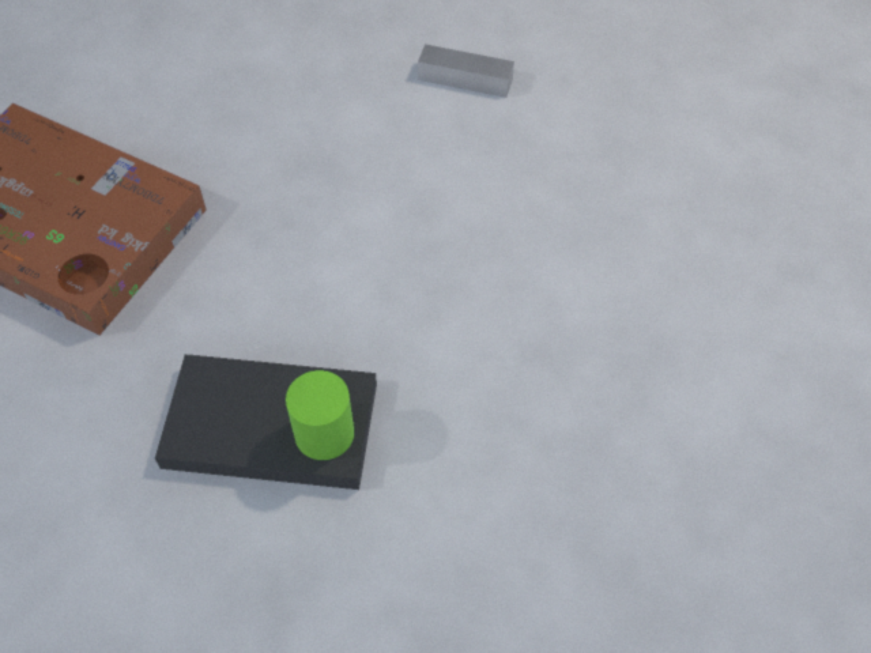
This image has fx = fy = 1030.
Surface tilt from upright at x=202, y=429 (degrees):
90 deg
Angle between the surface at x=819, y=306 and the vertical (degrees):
90 deg
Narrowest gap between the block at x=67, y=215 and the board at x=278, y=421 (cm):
5.9cm
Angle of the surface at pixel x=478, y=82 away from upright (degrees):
0 deg
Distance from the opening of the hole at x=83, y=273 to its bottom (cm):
1.4cm
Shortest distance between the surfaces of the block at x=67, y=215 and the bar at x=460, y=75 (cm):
18.1cm
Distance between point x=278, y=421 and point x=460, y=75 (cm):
29.1cm
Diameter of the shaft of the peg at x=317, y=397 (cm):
3.2cm
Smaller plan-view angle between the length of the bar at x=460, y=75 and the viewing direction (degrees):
74 deg
